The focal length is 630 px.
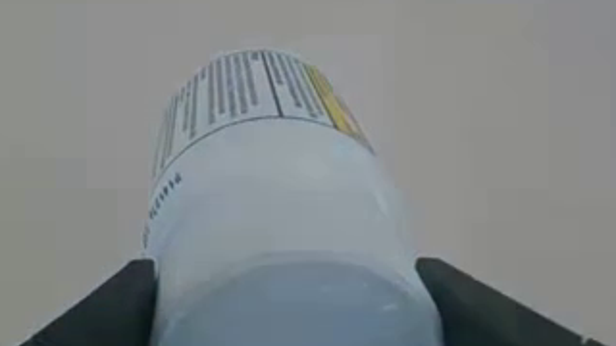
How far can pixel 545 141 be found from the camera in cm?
40.0

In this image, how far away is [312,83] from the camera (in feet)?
0.494

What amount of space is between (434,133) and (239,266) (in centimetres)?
29.7

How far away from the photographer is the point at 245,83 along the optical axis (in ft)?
0.456

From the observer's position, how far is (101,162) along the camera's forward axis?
0.312 meters

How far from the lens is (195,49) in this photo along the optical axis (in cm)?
33.5

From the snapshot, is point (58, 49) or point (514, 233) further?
point (514, 233)

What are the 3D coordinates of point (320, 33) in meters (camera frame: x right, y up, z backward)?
(0.005, 0.078, -0.358)

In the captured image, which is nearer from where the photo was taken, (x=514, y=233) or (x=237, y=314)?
(x=237, y=314)

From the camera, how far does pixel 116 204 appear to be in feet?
1.025

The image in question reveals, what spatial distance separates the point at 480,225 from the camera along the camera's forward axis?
375 millimetres

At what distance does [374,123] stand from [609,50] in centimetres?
16.0

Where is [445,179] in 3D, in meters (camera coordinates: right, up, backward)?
(0.076, -0.004, -0.370)

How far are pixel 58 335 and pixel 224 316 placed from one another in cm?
2.4

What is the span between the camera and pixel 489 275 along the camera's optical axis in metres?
0.376

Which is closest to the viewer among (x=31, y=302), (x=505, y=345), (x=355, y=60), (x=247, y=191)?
(x=505, y=345)

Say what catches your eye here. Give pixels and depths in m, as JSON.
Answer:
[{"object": "small white bottle", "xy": [287, 310], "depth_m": 0.090}]
